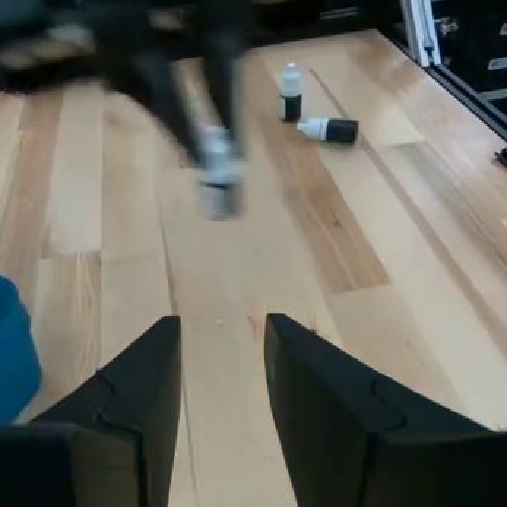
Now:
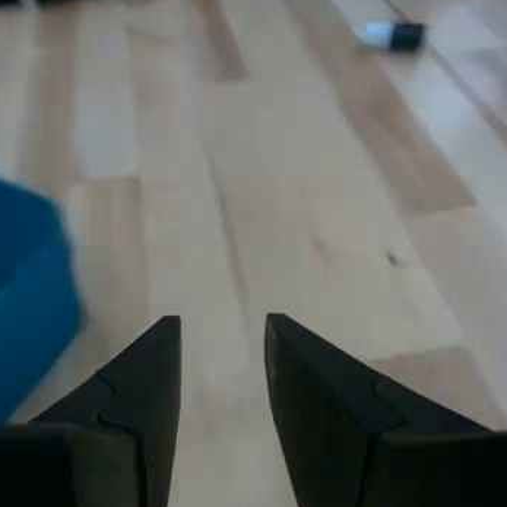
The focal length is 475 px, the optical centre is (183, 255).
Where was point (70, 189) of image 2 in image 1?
[39, 263]
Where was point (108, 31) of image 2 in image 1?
[86, 118]
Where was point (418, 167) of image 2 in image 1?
[344, 248]
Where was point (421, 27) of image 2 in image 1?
[356, 122]
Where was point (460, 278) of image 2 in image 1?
[371, 349]
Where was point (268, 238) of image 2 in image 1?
[208, 311]
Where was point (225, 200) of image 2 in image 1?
[174, 276]
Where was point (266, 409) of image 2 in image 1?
[193, 468]
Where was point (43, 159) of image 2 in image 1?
[17, 235]
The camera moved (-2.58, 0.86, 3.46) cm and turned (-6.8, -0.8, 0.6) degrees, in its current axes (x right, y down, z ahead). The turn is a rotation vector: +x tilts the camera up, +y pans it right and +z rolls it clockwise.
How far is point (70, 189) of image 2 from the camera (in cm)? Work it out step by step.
Match in image 1: (39, 263)
Lens distortion: small
With the camera's turn undone = (39, 263) rotated by (6.8, 0.8, -0.6) degrees = (45, 208)
Shift in x = 45 − 70 = -25 px
Pixels from centre = 45 − 183 = -138 px
Depth = (focal length × move right − pixels from centre × move ahead) / shift = (475 × (-2.58) − (-138) × 3.46) / (-25) = (-1225.5 − (-477.48)) / (-25) = -748.02 / (-25) = 29.9 cm
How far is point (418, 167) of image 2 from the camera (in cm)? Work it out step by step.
Match in image 1: (344, 248)
Lens distortion: small
With the camera's turn undone = (344, 248) rotated by (6.8, 0.8, -0.6) degrees = (353, 189)
Shift in x = 353 − 418 = -65 px
Pixels from centre = 353 − 183 = 170 px
Depth = (focal length × move right − pixels from centre × move ahead) / shift = (475 × (-2.58) − 170 × 3.46) / (-65) = (-1225.5 − 588.2) / (-65) = -1813.7 / (-65) = 27.9 cm
